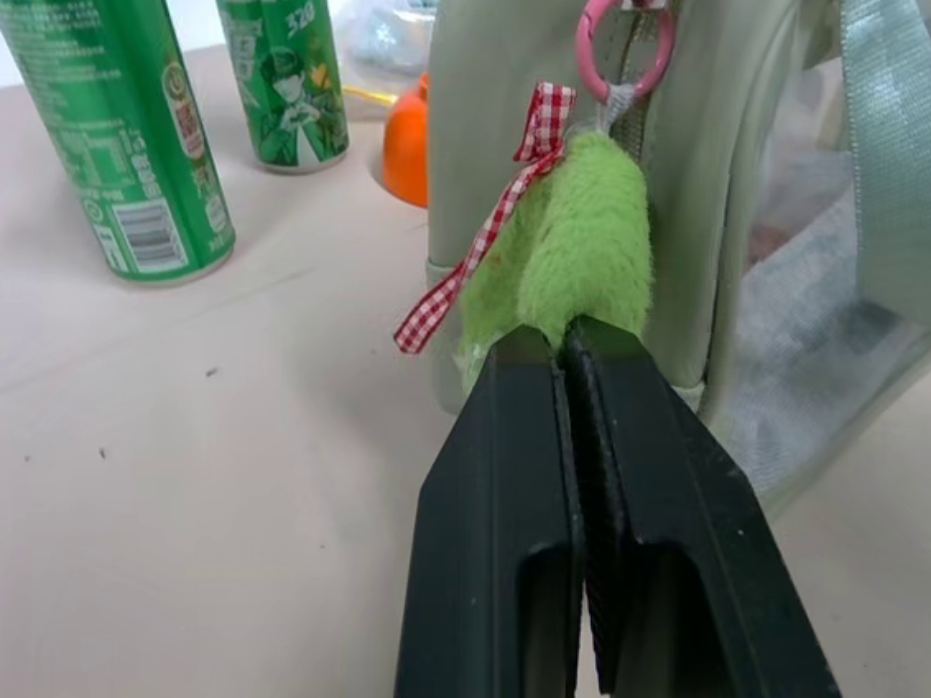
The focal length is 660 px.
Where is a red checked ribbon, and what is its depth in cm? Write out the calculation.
Pixel: (540, 150)
Endpoints: (417, 352), (568, 88)
Apparent span = √((568 - 417)² + (352 - 88)²) = 304 px
True span ≈ 5.8 cm
Distance from the camera = focal length × true span / apparent span = 660 × 5.8 / 304 = 12.6 cm
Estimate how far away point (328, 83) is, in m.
0.357
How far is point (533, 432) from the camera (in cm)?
6.8
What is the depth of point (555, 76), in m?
0.123
